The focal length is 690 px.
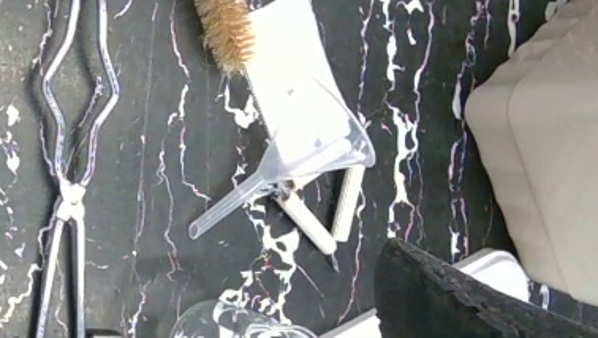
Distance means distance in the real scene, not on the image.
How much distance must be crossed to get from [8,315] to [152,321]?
79 mm

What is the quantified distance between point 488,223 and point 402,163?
0.346ft

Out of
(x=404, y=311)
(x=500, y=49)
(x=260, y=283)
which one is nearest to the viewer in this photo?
(x=404, y=311)

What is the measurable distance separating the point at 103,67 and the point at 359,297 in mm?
233

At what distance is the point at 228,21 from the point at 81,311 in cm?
16.4

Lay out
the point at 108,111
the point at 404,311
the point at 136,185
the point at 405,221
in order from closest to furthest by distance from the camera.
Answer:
the point at 404,311 < the point at 108,111 < the point at 136,185 < the point at 405,221

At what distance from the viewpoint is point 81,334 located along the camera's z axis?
323 millimetres

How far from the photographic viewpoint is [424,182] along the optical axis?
0.489 m

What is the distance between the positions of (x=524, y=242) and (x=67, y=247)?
348 mm

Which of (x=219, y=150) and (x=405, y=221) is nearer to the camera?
(x=219, y=150)

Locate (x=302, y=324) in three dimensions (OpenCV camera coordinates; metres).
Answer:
(0.001, 0.095, 0.426)

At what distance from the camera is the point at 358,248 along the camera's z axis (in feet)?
1.485

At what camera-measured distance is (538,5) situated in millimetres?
557

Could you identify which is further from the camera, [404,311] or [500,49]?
[500,49]

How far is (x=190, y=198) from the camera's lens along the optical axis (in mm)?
367

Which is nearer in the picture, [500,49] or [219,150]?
[219,150]

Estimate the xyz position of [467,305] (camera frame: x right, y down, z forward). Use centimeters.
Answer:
(2.5, 2.1, 10.9)

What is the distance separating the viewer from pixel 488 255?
52.9cm

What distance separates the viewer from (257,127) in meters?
0.392

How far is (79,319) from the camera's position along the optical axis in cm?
32.0

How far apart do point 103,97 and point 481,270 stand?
1.024 feet

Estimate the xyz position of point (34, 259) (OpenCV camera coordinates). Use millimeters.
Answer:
(-126, 44, 311)

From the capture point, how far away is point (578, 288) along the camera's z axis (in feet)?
1.709
